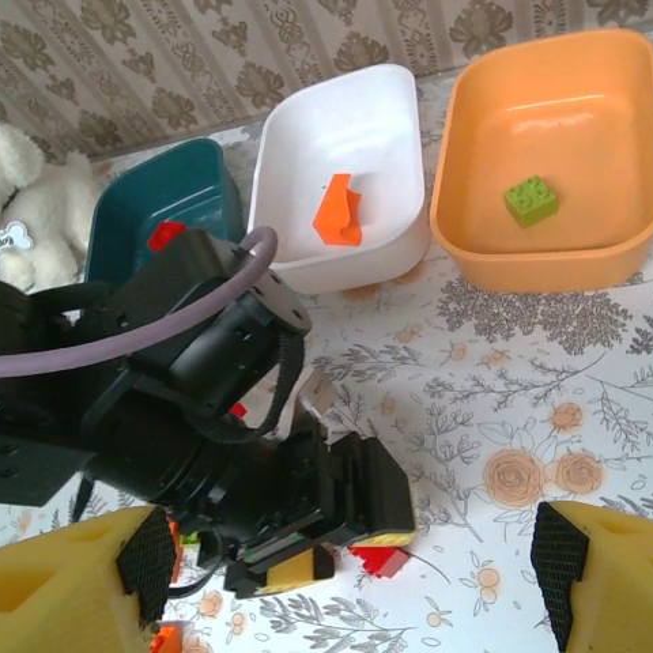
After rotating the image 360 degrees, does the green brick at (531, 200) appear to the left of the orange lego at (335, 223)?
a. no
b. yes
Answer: a. no
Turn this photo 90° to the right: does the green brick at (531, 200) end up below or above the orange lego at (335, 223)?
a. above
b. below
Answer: b. below
